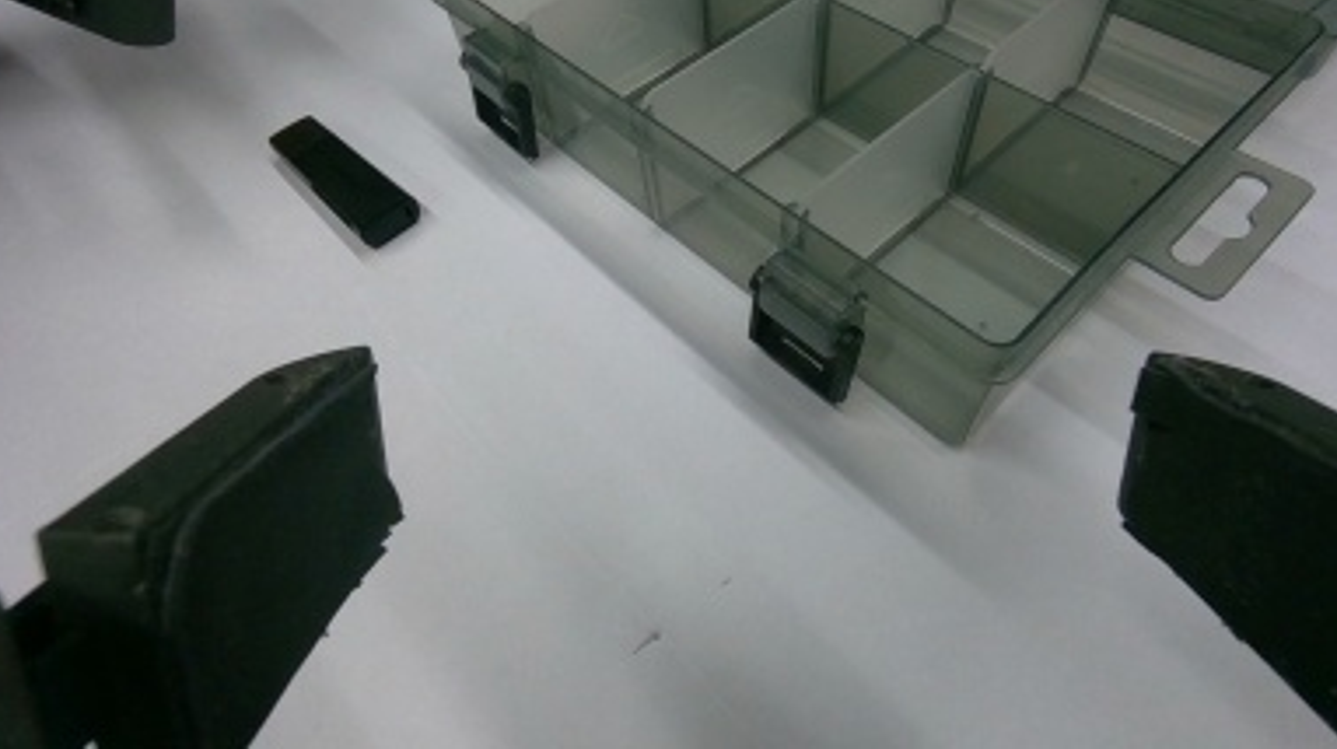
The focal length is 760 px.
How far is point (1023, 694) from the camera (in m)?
0.136
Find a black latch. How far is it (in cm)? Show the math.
Position in the image: (806, 309)
Opposite edges: (754, 295), (857, 356)
Apparent span = sqrt((857 - 754)^2 + (356 - 295)^2) = 120 px
Physical span: about 2.5 cm
Depth = focal length * physical span / apparent span = 760 * 2.5 / 120 = 15.8 cm
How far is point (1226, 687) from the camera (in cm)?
13.4
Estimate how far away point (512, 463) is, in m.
0.170
